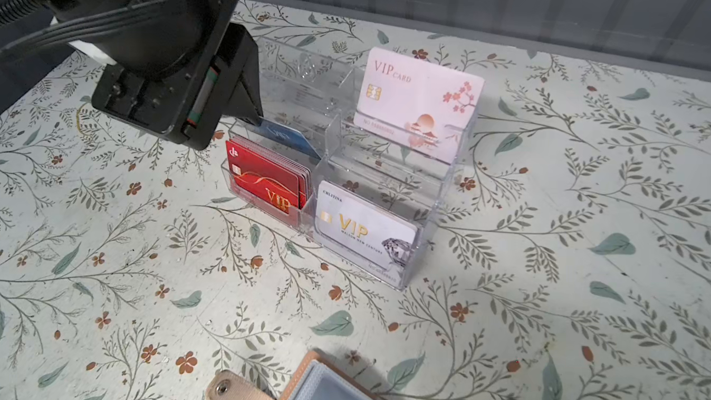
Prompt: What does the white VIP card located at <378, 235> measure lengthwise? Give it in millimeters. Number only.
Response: 83

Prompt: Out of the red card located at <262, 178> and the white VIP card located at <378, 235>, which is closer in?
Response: white VIP card

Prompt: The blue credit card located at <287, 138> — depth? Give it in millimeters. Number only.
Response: 311

